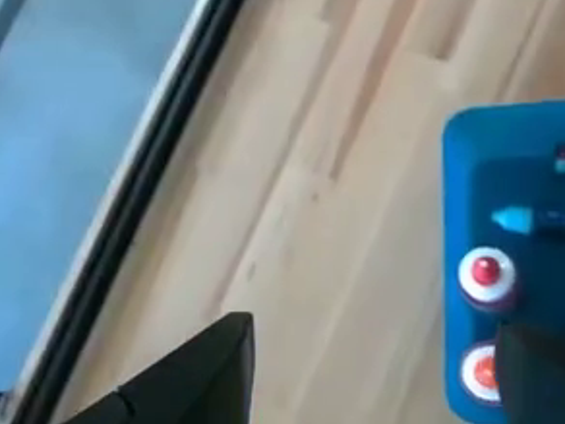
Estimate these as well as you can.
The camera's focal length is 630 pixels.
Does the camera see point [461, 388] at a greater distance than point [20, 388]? nope
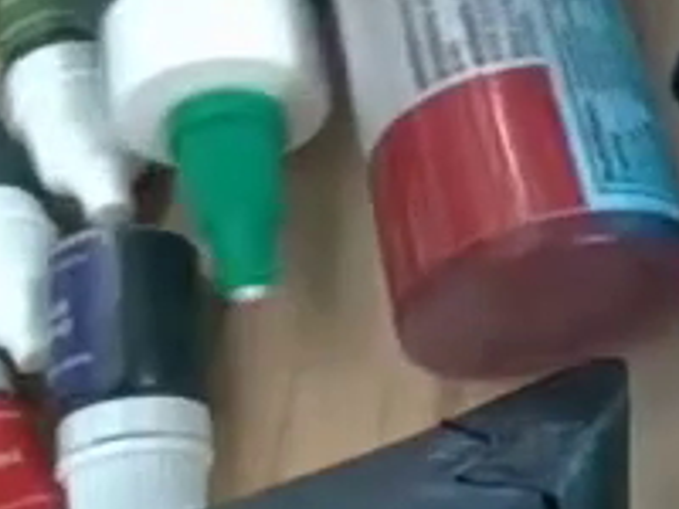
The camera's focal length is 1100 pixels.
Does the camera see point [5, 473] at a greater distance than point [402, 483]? yep
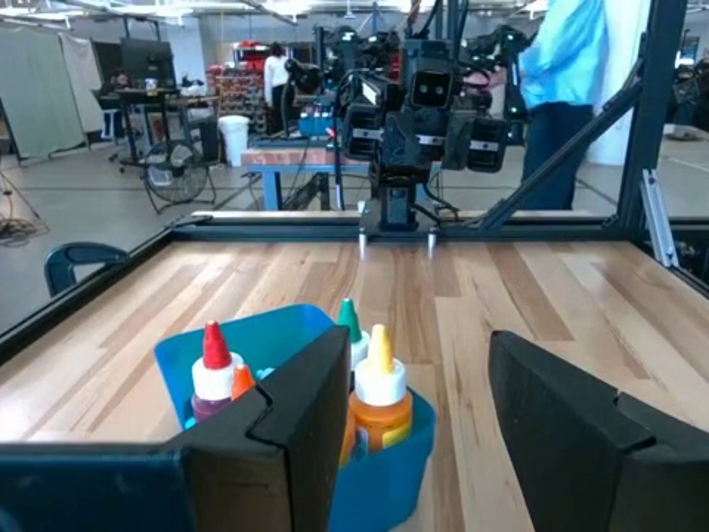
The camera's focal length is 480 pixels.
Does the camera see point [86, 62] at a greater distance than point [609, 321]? yep
